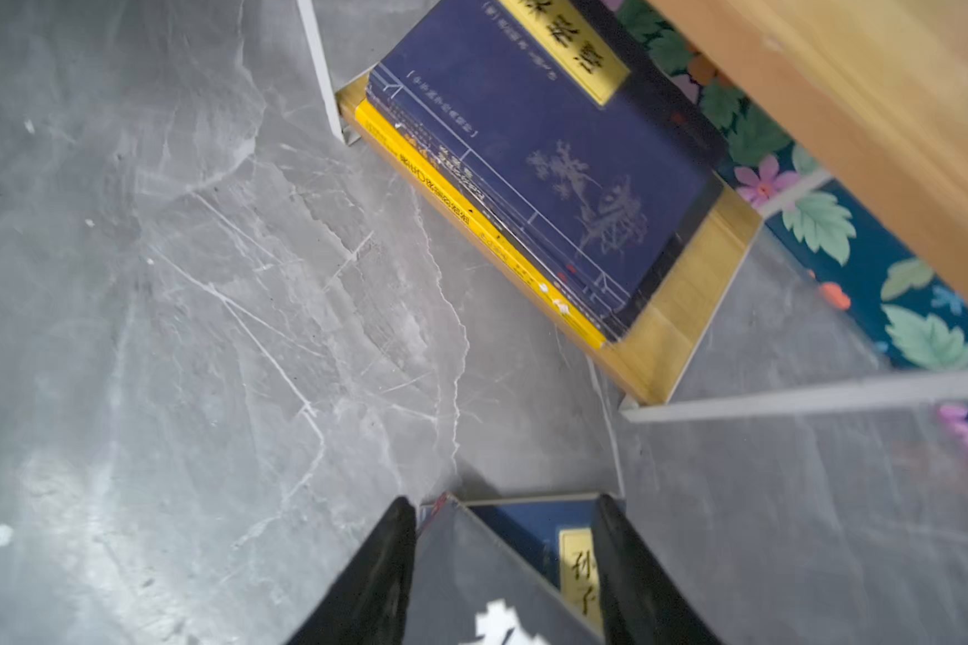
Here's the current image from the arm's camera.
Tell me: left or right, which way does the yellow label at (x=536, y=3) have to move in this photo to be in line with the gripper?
left
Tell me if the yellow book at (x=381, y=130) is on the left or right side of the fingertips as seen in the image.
left
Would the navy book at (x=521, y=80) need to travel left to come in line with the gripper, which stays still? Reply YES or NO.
YES.
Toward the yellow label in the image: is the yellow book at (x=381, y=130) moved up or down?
up
